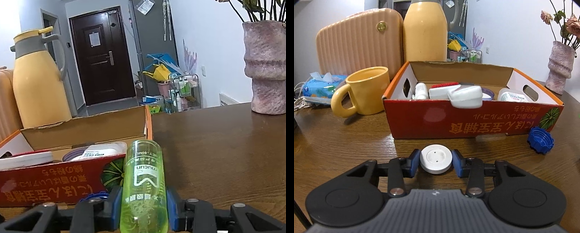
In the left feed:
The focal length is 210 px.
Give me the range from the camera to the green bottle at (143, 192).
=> around 11.9 cm
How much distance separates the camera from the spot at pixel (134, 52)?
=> around 437.5 cm
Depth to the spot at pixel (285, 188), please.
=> around 22.3 cm
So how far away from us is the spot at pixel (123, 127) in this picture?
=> around 47.1 cm
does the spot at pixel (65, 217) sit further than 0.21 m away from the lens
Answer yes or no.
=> no
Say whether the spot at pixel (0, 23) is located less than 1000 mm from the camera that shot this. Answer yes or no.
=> no
